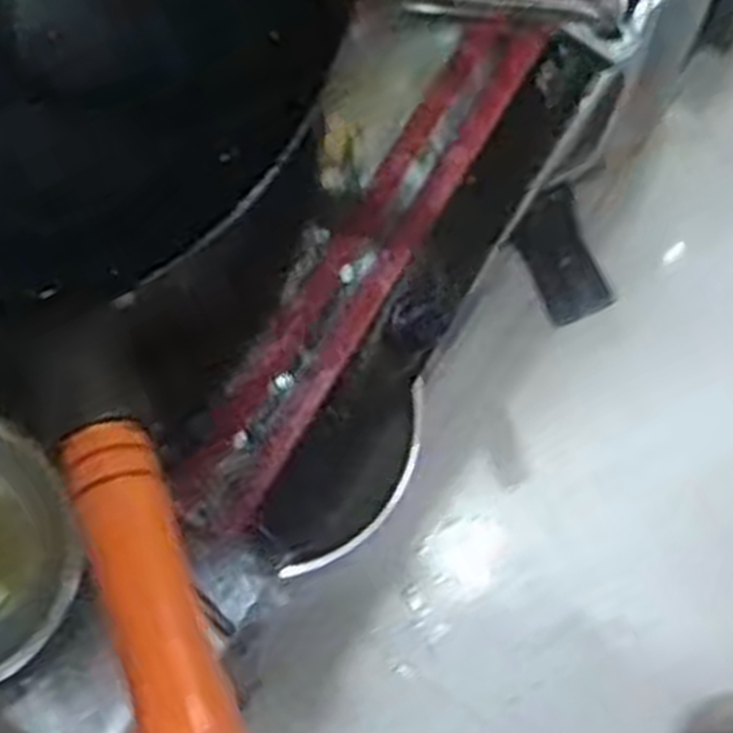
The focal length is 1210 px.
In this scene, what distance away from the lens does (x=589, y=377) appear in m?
1.541

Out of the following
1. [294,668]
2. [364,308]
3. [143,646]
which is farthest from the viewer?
[294,668]

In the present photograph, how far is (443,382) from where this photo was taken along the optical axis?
1.533 meters

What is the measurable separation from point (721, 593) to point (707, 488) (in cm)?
13.0

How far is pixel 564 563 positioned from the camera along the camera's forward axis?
4.963 ft

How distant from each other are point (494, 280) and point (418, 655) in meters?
0.479

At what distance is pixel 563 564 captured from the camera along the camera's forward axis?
151.4 centimetres

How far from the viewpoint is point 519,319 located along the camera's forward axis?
1.546 metres

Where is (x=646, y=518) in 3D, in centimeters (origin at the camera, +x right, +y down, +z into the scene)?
(35.1, 19.1, 151.8)

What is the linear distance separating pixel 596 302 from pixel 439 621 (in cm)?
49.2

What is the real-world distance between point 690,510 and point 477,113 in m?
0.964

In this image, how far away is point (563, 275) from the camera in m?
1.155

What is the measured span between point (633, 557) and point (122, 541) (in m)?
1.191

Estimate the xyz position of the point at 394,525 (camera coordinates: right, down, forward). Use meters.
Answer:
(0.034, 0.196, 1.474)

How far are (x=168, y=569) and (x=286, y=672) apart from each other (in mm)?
1047

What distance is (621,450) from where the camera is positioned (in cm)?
153.1

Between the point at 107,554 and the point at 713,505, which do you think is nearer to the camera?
the point at 107,554

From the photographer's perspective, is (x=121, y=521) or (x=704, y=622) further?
(x=704, y=622)

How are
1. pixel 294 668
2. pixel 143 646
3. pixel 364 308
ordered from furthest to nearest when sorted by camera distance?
1. pixel 294 668
2. pixel 364 308
3. pixel 143 646

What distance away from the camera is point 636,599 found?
1.504m

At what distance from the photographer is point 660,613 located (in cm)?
149.7

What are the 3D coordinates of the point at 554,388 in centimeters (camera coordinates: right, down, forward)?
(23.9, 2.8, 154.4)

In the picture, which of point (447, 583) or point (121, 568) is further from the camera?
point (447, 583)
